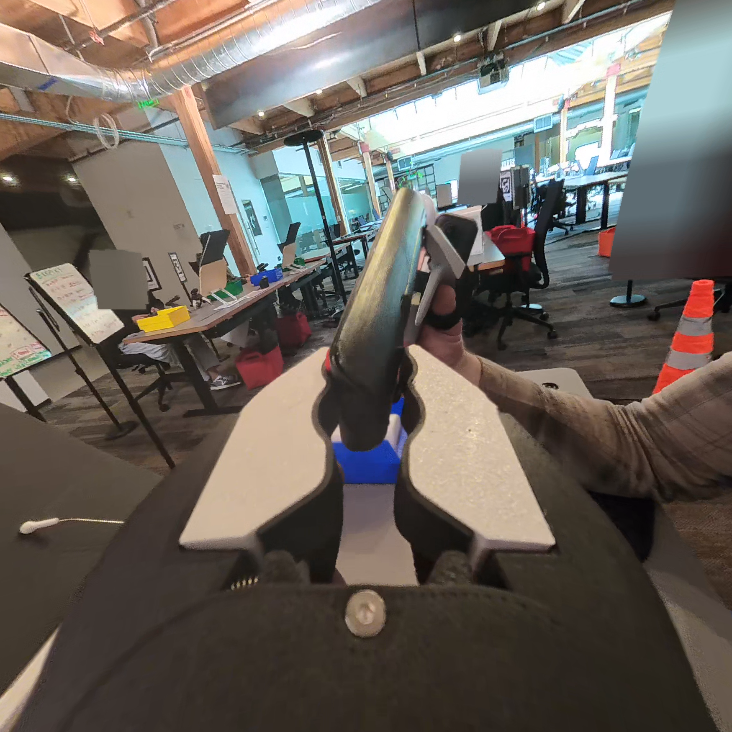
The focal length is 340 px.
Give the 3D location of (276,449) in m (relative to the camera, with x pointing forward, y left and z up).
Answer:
(0.081, 0.022, -0.021)

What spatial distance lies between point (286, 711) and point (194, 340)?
10.439 ft

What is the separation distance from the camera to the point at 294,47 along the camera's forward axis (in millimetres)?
3640

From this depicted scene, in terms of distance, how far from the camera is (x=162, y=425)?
2.733 metres

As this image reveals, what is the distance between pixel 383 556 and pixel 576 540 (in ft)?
1.443

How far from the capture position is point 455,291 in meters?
0.269

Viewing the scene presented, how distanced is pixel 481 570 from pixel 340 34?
480.2 centimetres

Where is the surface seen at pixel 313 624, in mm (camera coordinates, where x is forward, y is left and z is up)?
(46, 7, -37)

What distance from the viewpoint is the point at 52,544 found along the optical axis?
303mm

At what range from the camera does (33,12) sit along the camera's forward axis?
324.0cm

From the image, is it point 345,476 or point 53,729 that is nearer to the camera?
point 53,729

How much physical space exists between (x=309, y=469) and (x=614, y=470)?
1.425ft

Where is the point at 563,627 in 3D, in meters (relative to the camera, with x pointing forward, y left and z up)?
(0.046, -0.028, -0.037)

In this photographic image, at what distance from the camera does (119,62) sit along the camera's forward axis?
149.02 inches

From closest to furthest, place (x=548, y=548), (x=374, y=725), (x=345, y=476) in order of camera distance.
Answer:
(x=374, y=725) < (x=548, y=548) < (x=345, y=476)

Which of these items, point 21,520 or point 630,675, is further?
point 21,520

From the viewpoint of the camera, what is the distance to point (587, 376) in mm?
1946

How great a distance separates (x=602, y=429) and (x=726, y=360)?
12.7 centimetres

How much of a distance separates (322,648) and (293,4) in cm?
431.4

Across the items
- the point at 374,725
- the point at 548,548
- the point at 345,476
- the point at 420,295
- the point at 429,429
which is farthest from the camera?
the point at 345,476

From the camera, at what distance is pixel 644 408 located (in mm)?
392

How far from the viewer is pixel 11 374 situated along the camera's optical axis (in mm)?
1096

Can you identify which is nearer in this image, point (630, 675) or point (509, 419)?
point (630, 675)
